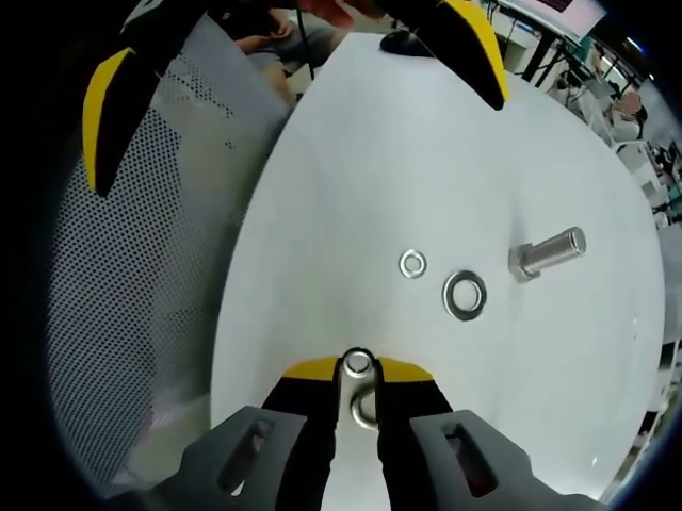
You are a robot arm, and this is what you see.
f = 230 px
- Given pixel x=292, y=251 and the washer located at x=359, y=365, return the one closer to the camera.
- the washer located at x=359, y=365
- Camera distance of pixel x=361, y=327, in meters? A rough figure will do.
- 0.14 meters
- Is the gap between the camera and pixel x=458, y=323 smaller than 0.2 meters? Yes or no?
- yes
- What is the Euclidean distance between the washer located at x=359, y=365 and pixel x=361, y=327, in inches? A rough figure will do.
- 1 inch
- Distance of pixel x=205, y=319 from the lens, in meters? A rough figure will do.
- 0.16 meters
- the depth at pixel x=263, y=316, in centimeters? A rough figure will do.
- 14 centimeters
